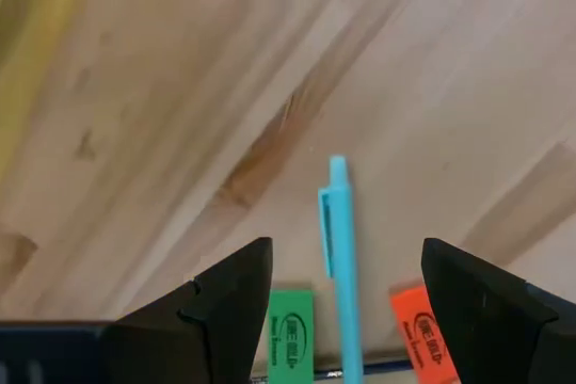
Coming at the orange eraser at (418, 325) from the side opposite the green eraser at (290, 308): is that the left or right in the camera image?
right
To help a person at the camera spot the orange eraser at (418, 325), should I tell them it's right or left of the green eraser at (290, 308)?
right
